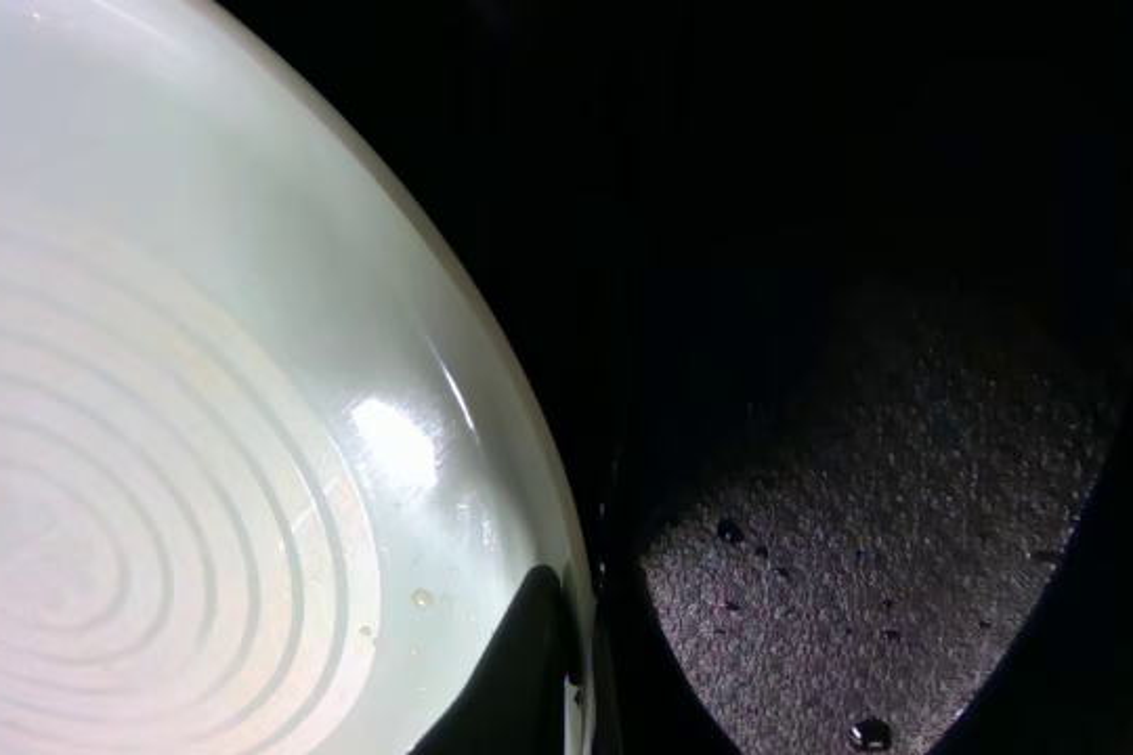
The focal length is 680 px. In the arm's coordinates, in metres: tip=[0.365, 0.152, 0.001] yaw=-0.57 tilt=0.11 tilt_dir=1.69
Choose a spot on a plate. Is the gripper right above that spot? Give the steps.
Plate: at (160, 462)
Spot straight below the gripper: (572, 598)
Offset right in the picture ≈ -0.060 m
Offset up in the picture ≈ 0.018 m
Picture right, in the arm's axes = (cos(yaw), sin(yaw)) = (cos(-0.57), sin(-0.57)) = (0.842, -0.540)
Picture up, in the arm's axes = (-sin(yaw), cos(yaw)) = (0.540, 0.842)
Move = offset right · picture right + offset up · picture up = -0.060 · (0.842, -0.540) + 0.018 · (0.540, 0.842) = (-0.041, 0.048) m
Goal = tip + move = (0.365, 0.152) + (-0.041, 0.048) = (0.324, 0.200) m
Length of the move = √((-0.041)² + 0.048²) = 0.063 m
Lined up (within 0.02 m)? 0.063 ≥ 0.02, so no
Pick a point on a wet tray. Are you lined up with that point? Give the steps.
Wet tray: at (892, 523)
Spot straight below the gripper: (572, 598)
Offset right in the picture ≈ 0.043 m
Offset up in the picture ≈ 0.016 m
Picture right, in the arm's axes = (cos(yaw), sin(yaw)) = (cos(-0.57), sin(-0.57)) = (0.842, -0.540)
Picture up, in the arm's axes = (-sin(yaw), cos(yaw)) = (0.540, 0.842)
Move = offset right · picture right + offset up · picture up = 0.043 · (0.842, -0.540) + 0.016 · (0.540, 0.842) = (0.045, -0.010) m
Goal = tip + move = (0.365, 0.152) + (0.045, -0.010) = (0.410, 0.142) m
Length of the move = √(0.045² + (-0.010)²) = 0.046 m
Lined up (within 0.02 m)? 0.046 ≥ 0.02, so no
